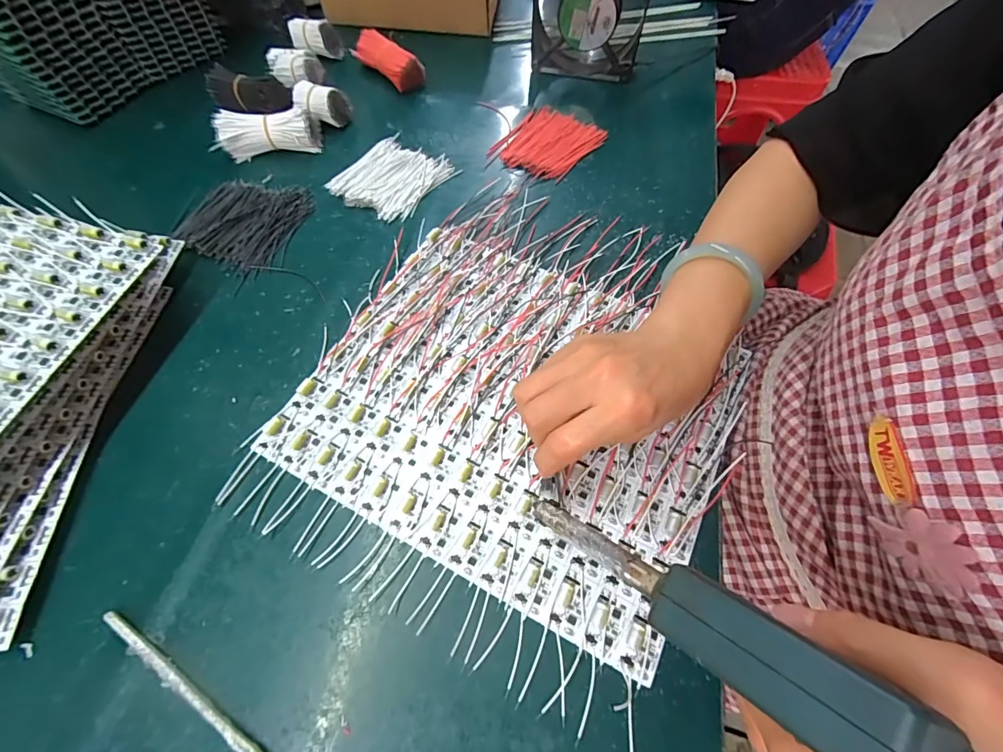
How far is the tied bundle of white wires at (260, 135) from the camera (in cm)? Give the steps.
Edges: (214, 136), (320, 133)
Real size ≈ 10.7 cm
Size in the image = sqrt((320 - 214)^2 + (136 - 133)^2) = 106 px
Focal length ≈ 430 px
Distance = focal length * real size / size in the image = 430 * 10.7 / 106 = 43.4 cm
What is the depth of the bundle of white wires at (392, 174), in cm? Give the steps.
Edges: (324, 186), (460, 172)
Real size ≈ 13.4 cm
Size in the image = sqrt((460 - 324)^2 + (186 - 172)^2) = 137 px
Distance = focal length * real size / size in the image = 430 * 13.4 / 137 = 42.1 cm
